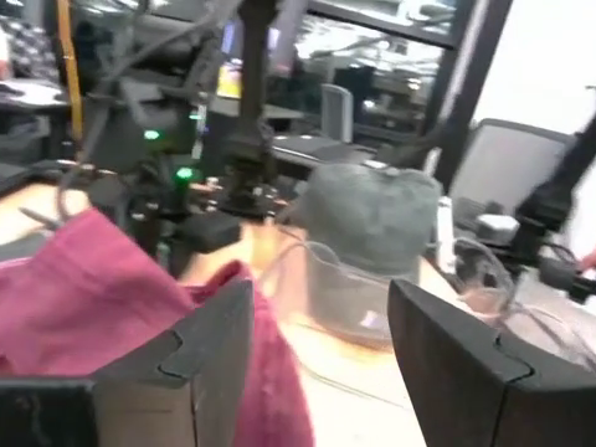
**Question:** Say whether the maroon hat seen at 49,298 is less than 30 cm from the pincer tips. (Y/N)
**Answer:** Y.

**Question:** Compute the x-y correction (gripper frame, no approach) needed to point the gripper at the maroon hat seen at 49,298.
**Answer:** Left: 14.2 cm; down: 5.7 cm.

